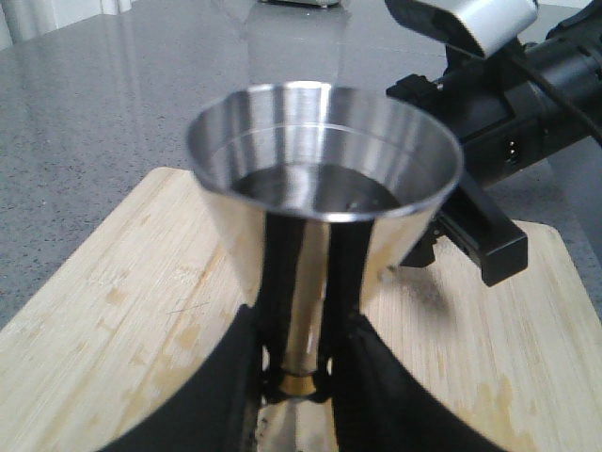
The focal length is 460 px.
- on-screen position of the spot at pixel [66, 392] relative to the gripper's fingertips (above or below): below
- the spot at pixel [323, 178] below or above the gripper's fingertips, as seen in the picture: above
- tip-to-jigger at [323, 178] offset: right 0.5 centimeters, then up 4.1 centimeters, then forward 0.3 centimeters
